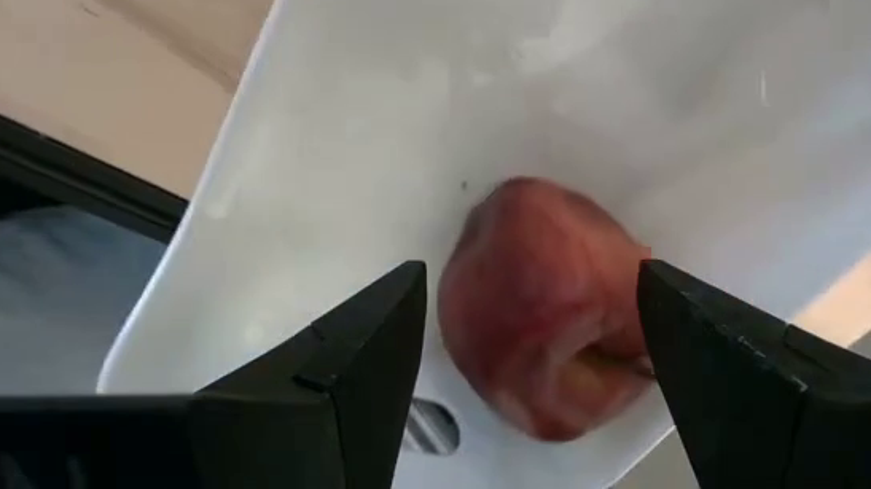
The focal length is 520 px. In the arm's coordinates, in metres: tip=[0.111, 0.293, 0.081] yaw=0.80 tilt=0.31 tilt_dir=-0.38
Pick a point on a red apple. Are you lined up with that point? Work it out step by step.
Red apple: pixel (539, 319)
Spot straight below the gripper: (500, 112)
Error right in the picture ≈ 0.002 m
Error up in the picture ≈ -0.023 m
Picture right, in the arm's axes = (cos(yaw), sin(yaw)) = (cos(0.80), sin(0.80)) = (0.697, 0.717)
Picture up, in the arm's axes = (-sin(yaw), cos(yaw)) = (-0.717, 0.697)
Move = error right × picture right + error up × picture up = 0.002 × (0.697, 0.717) + (-0.023) × (-0.717, 0.697) = (0.018, -0.015) m
Goal = tip + move = (0.111, 0.293) + (0.018, -0.015) = (0.129, 0.278) m
Length of the move = √(0.018² + (-0.015)²) = 0.023 m
Lined up (within 0.02 m)? 0.023 ≥ 0.02, so no
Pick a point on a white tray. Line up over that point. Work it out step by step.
White tray: pixel (730, 67)
Spot straight below the gripper: (500, 112)
Error right in the picture ≈ 0.079 m
Error up in the picture ≈ 0.012 m
Picture right, in the arm's axes = (cos(yaw), sin(yaw)) = (cos(0.80), sin(0.80)) = (0.697, 0.717)
Picture up, in the arm's axes = (-sin(yaw), cos(yaw)) = (-0.717, 0.697)
Move = error right × picture right + error up × picture up = 0.079 × (0.697, 0.717) + 0.012 × (-0.717, 0.697) = (0.046, 0.065) m
Goal = tip + move = (0.111, 0.293) + (0.046, 0.065) = (0.157, 0.358) m
Length of the move = √(0.046² + 0.065²) = 0.080 m
Lined up before moving (within 0.02 m)? 0.080 ≥ 0.02, so no
